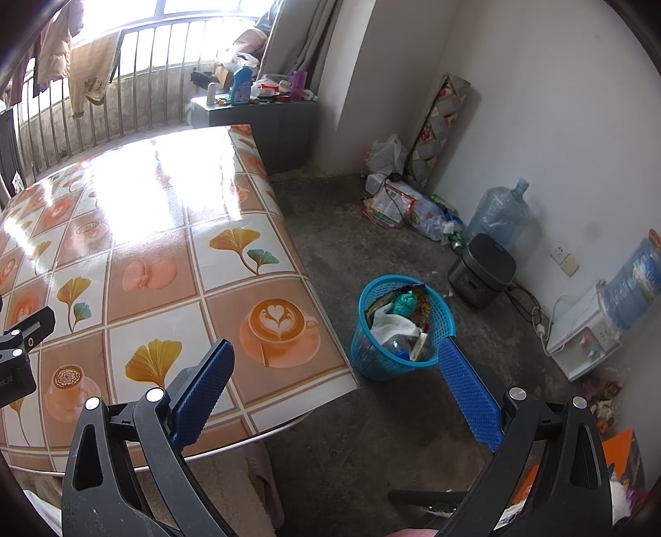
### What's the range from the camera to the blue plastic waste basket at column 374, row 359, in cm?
54.8

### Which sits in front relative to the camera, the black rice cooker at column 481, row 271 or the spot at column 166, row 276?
spot at column 166, row 276

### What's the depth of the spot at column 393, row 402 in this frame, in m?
0.625

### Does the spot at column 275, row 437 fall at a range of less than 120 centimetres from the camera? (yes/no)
Yes.

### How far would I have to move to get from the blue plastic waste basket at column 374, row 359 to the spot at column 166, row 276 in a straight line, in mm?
470

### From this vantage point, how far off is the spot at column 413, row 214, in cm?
118.5

